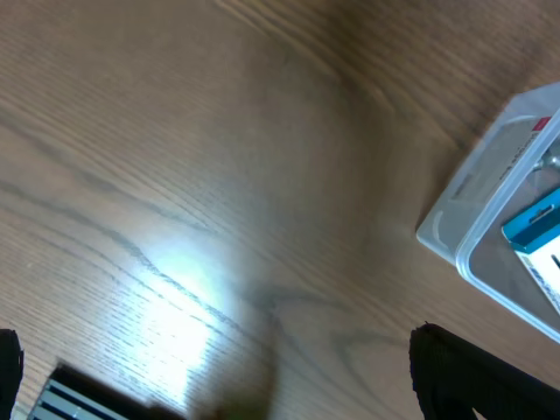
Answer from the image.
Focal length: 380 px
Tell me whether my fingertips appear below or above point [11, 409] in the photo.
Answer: above
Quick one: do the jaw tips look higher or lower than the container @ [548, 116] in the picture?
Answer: lower
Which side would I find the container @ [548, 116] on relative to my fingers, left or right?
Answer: right
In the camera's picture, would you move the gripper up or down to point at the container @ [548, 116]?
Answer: up
